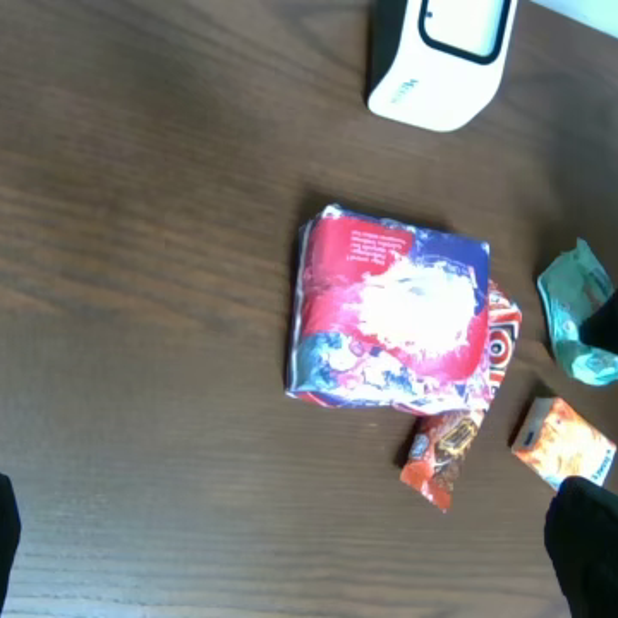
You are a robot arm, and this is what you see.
How far ahead of your fingertips is the pale green packet located at (574, 282), counting only the way the gripper faces?

Approximately 34.9 cm

How far ahead of your fingertips is the red snack packet located at (448, 430), counting only the way the gripper faces?

Approximately 24.1 cm

Would you say the red snack packet located at (448, 430) is left or right of the gripper?

Right

Is the pale green packet located at (574, 282) to the gripper's left or to its right?

Right

